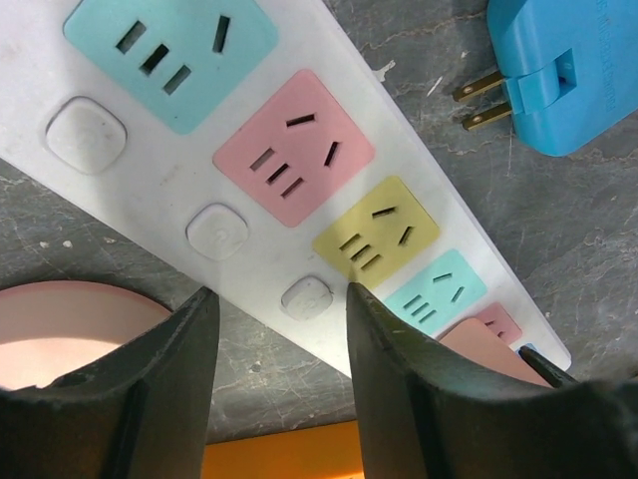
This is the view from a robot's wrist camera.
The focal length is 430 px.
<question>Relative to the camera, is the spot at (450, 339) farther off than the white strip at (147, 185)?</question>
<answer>yes</answer>
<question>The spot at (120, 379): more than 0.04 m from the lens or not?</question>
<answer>yes</answer>
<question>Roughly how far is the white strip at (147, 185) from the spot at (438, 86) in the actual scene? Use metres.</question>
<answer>Estimated: 0.104 m.</answer>
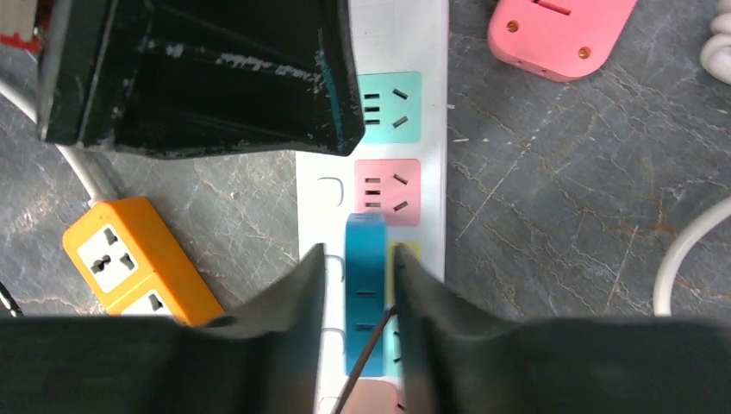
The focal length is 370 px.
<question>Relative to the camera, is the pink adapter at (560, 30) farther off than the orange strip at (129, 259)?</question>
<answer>no</answer>
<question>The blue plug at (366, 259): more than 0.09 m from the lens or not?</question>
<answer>yes</answer>
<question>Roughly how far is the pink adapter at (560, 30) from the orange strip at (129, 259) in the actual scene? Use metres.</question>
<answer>Estimated: 0.275 m.</answer>
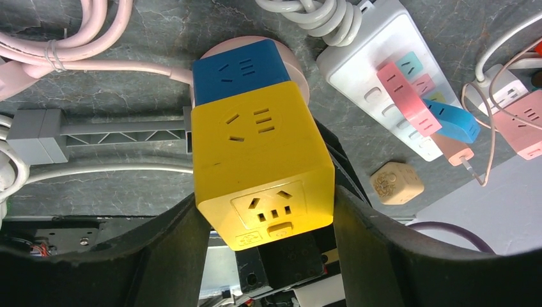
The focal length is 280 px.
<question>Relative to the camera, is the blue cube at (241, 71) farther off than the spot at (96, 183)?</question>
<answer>no</answer>
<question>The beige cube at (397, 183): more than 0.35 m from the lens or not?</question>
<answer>yes</answer>
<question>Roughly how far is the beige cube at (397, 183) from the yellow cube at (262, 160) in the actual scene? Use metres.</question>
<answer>Estimated: 0.390 m.</answer>
